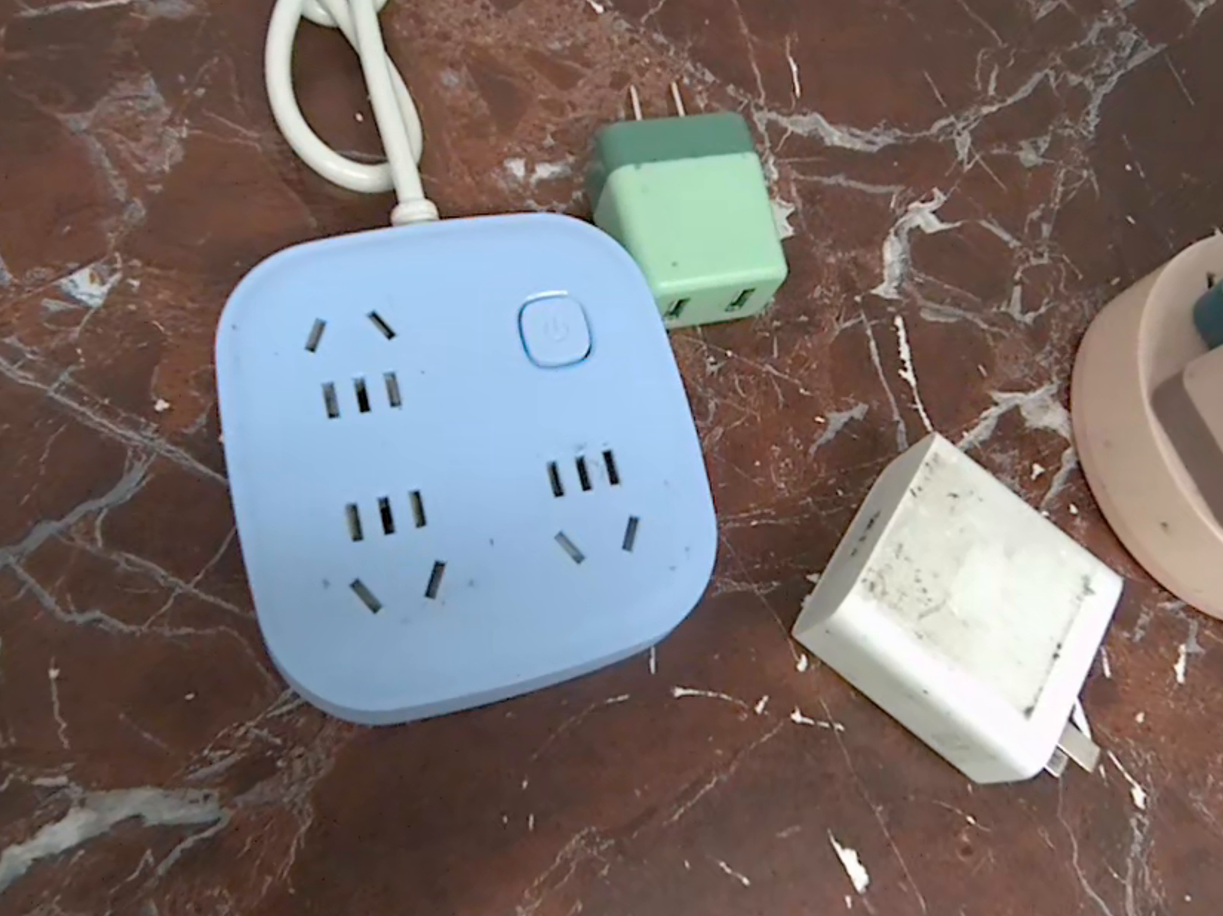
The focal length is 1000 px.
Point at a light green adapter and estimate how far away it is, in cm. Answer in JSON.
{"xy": [693, 217], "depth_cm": 24.7}
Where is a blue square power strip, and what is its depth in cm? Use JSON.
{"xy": [460, 464], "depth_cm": 20.9}
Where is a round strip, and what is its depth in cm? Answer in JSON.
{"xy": [1216, 558], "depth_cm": 25.0}
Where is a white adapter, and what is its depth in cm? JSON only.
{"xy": [959, 617], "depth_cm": 22.4}
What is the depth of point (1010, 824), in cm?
24.5
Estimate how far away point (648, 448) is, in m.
0.221
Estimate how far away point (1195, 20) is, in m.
0.354
